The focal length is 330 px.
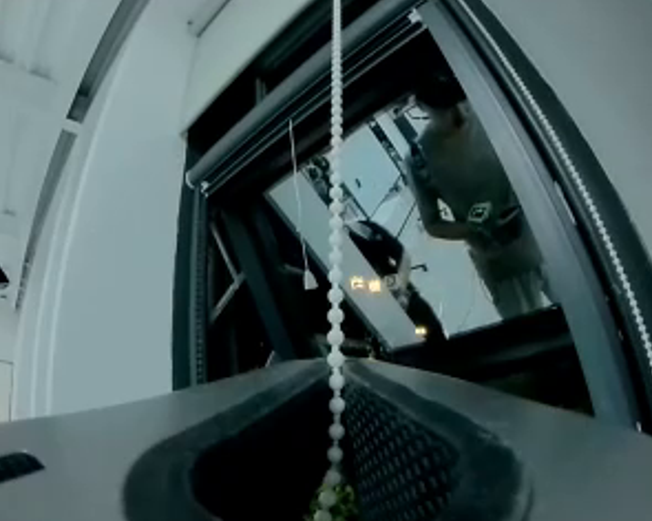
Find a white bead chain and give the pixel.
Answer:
[339, 190]

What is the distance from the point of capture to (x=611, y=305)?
0.245 m

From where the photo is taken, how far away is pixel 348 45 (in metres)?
0.507

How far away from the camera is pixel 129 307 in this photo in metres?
0.652

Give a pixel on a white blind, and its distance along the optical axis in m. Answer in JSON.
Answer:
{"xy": [272, 7], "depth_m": 0.676}

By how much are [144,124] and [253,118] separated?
363mm

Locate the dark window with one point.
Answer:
(401,243)

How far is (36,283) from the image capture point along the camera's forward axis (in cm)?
258.8

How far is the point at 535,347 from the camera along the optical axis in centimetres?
83.9

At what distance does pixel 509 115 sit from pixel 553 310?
723 millimetres

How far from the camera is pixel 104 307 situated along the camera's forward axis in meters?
0.610

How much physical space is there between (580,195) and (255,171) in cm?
66.9

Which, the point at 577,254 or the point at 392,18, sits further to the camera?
the point at 392,18

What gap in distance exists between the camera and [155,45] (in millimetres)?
892

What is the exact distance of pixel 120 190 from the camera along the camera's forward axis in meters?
0.701

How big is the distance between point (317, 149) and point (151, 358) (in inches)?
22.24

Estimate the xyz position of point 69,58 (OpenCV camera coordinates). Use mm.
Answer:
(-1273, -921, 1212)

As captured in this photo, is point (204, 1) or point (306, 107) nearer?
point (306, 107)

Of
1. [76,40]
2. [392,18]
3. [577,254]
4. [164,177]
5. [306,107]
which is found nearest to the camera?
[577,254]

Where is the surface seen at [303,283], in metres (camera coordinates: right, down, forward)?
(-0.066, 0.070, 1.012)
